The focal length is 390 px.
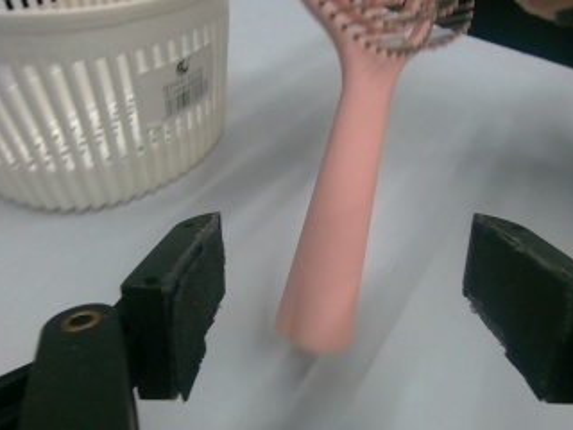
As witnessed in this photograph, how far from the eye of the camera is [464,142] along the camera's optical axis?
0.299m

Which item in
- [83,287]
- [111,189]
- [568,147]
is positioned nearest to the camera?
[83,287]

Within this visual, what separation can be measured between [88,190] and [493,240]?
190 mm

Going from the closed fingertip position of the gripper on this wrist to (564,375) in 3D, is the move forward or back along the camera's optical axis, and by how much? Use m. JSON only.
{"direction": "back", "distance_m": 0.044}

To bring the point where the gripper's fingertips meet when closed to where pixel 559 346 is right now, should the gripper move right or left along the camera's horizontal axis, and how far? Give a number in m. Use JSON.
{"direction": "right", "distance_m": 0.033}

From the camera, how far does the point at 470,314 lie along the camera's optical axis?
193 millimetres

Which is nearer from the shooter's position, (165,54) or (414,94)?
(165,54)

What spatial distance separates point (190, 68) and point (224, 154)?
0.243 feet

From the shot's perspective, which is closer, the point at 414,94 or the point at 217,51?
the point at 217,51

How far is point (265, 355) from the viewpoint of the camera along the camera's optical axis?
6.70 inches

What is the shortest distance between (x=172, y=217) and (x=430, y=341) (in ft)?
0.489

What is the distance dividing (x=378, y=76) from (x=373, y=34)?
0.046 feet

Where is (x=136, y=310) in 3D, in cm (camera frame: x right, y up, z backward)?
(-2.6, -1.7, -6.9)

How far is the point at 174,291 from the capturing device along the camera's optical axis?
0.070m

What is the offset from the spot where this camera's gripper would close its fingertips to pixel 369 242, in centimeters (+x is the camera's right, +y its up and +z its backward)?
(3.1, -0.8, -10.7)

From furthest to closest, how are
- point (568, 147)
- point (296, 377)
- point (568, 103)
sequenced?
point (568, 103)
point (568, 147)
point (296, 377)

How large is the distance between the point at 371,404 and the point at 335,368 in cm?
2.0

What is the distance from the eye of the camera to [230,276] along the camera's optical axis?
197 millimetres

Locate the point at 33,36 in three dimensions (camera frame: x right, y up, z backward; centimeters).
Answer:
(-9.1, 6.4, -14.5)

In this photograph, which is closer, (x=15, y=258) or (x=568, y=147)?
(x=15, y=258)

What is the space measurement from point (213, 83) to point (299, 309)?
142 mm

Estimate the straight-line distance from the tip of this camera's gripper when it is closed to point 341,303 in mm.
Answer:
37

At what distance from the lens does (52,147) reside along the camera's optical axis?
18.2cm

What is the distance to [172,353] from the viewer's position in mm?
71

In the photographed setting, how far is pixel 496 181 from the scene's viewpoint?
0.269m

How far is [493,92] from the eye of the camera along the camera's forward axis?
0.363 m

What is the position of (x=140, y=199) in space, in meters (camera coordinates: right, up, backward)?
(-0.083, 0.009, -0.227)
